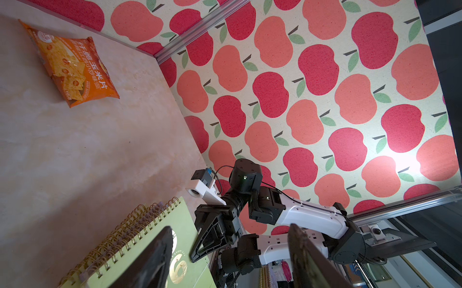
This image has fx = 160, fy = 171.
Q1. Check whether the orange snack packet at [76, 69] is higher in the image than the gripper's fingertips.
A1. Yes.

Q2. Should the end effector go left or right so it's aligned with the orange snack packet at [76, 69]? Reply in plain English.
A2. Left, I think.

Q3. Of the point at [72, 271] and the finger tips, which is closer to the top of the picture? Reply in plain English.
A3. The finger tips are nearer the top of the picture than the point at [72, 271].

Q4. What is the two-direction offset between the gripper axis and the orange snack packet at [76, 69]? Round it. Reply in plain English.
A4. It's 28cm to the left and 6cm up.

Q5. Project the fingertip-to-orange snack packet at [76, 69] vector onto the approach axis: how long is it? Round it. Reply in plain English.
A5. I'd say 26cm.

